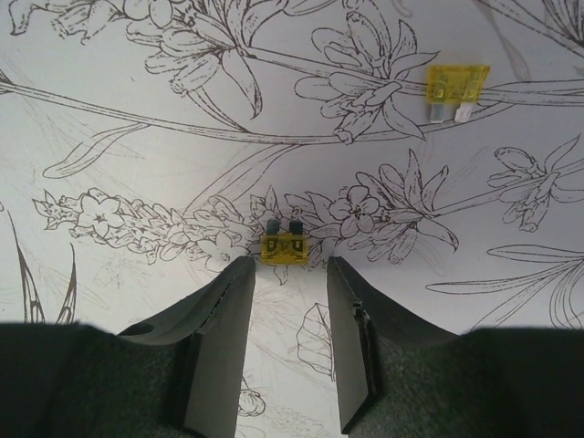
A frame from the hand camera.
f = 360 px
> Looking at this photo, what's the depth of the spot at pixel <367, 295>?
around 3.9 inches
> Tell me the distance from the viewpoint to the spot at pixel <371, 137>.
around 5.1 inches
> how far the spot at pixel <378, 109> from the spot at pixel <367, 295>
around 2.6 inches
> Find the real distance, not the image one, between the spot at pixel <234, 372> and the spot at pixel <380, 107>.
around 3.8 inches
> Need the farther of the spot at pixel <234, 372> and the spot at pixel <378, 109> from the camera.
the spot at pixel <378, 109>
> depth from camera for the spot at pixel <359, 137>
around 5.1 inches
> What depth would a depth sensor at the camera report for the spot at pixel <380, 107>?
around 4.9 inches
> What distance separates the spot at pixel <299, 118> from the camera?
around 5.0 inches
